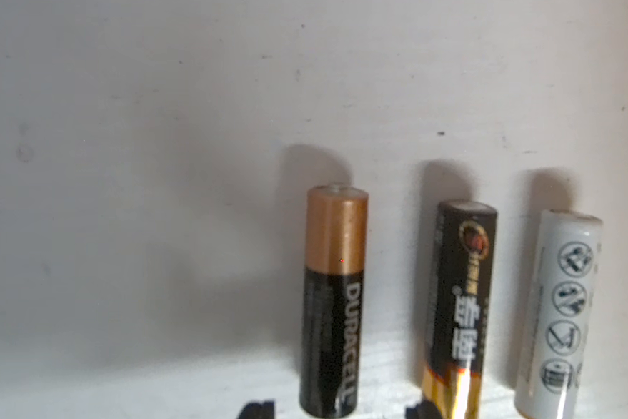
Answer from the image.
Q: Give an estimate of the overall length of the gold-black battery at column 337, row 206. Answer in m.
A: 0.049 m
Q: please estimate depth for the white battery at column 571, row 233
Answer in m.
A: 0.112 m
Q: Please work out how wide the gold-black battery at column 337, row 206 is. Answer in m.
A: 0.013 m
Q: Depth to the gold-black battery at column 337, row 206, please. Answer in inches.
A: 4.1 in
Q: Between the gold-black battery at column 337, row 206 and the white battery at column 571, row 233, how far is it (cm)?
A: 5.5 cm
